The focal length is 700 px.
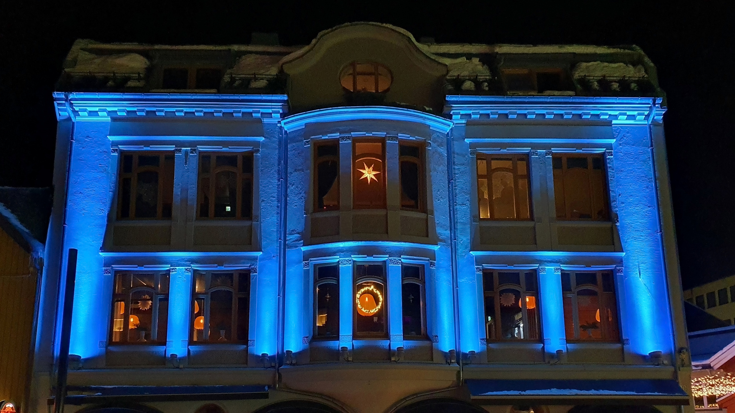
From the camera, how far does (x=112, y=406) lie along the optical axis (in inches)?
681

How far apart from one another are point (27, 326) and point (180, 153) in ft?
19.5

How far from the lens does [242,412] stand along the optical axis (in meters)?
17.7

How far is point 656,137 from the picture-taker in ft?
66.4

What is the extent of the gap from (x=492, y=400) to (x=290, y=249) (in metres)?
6.42

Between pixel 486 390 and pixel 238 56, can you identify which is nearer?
pixel 486 390

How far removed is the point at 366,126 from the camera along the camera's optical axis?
62.2 feet

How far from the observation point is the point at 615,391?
1761cm

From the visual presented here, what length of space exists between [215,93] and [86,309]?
6706 millimetres

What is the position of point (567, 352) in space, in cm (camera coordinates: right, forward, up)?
(525, 1848, -384)

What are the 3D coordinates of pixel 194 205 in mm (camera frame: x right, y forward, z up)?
(-4652, 18938, 26)

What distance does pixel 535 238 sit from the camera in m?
19.1

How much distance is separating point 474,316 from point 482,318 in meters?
0.24

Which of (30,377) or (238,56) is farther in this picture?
(238,56)

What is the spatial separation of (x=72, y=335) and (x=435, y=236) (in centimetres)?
972

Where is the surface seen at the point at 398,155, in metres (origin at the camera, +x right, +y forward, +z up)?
(0.83, 18.91, 1.36)

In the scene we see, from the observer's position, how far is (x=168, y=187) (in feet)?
63.2

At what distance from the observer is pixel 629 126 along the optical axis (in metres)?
20.3

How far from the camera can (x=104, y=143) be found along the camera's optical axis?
1944 centimetres

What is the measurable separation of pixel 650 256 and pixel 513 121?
5.27 meters
